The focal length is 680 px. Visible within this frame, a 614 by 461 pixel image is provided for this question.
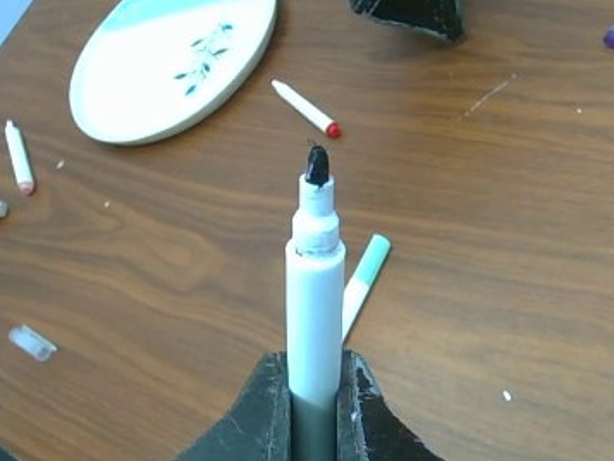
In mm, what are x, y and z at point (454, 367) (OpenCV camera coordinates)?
(78, 72, 349)

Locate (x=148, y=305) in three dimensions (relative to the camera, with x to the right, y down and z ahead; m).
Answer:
(-0.110, 0.052, 0.469)

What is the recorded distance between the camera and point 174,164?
53.2 centimetres

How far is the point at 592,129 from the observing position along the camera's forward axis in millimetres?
384

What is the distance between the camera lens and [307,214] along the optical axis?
101 millimetres

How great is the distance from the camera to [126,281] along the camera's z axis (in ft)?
1.609

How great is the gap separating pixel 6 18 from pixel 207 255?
19.63 inches

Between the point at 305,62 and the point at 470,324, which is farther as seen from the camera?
the point at 305,62

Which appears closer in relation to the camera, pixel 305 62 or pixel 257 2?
pixel 305 62

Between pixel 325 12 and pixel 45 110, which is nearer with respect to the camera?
pixel 325 12

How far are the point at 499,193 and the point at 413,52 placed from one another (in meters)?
0.139

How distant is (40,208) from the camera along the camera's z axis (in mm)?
582

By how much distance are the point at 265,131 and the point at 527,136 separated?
19.1 centimetres

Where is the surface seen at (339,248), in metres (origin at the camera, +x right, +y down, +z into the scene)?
(0.005, 0.003, 0.106)

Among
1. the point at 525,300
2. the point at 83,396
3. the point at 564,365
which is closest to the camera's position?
the point at 564,365

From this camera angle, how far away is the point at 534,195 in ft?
1.246

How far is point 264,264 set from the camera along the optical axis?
44.2 cm

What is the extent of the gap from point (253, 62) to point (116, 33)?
0.182 m

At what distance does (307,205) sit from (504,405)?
263 mm

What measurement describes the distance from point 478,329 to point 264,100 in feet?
0.843

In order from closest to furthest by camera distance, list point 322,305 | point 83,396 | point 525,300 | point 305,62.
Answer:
1. point 322,305
2. point 525,300
3. point 83,396
4. point 305,62

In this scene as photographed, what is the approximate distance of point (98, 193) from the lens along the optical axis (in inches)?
21.92

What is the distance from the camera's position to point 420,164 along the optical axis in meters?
0.426
